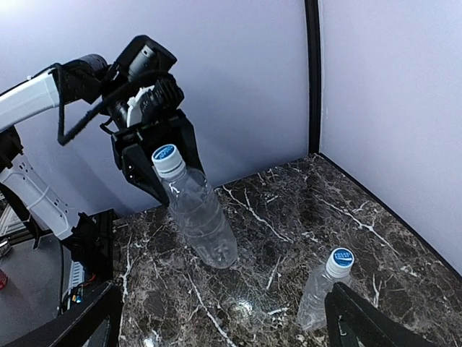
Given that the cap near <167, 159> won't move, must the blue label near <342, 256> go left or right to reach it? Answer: Left.
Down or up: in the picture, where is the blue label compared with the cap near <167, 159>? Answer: Down.
